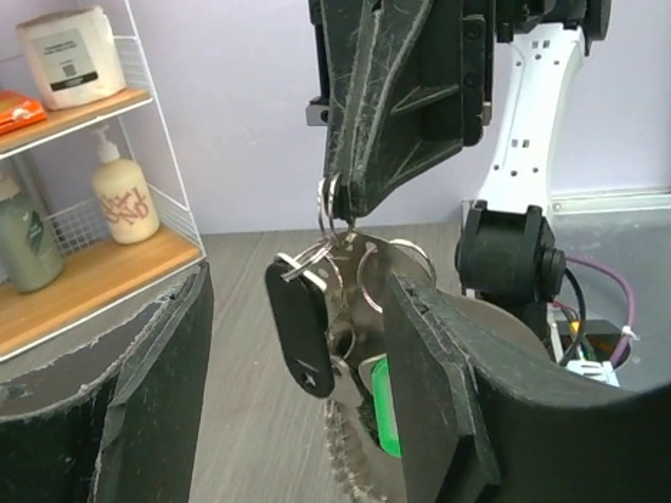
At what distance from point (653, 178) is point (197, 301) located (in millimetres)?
807

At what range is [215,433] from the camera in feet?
1.77

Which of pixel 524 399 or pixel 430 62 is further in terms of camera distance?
pixel 430 62

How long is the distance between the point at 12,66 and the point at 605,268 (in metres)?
0.86

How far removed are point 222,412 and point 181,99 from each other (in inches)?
18.74

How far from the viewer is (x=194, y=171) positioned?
2.872ft

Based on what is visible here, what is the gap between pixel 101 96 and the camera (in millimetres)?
708

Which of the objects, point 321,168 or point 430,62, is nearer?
point 430,62

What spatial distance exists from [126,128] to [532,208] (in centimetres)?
63.6

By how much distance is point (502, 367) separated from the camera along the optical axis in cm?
8.5

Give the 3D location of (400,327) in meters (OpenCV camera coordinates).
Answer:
(0.013, 0.016, 0.119)

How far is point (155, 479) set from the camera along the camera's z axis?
87 millimetres

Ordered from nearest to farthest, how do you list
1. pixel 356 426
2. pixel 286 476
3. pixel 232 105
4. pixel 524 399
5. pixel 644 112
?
pixel 524 399
pixel 356 426
pixel 286 476
pixel 644 112
pixel 232 105

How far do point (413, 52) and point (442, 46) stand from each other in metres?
0.01

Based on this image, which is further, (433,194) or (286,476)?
(433,194)

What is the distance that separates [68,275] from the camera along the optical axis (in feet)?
2.68

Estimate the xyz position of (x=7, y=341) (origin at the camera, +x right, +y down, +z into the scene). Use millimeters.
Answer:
(-414, 114, 698)

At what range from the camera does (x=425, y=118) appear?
215 millimetres

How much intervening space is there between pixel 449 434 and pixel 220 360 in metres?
0.57

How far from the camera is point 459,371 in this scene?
8.3 centimetres

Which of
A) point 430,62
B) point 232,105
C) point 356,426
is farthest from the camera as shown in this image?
point 232,105

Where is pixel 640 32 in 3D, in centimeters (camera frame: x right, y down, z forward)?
(37.1, -26.7, 68.0)

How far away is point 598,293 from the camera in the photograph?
0.62 m
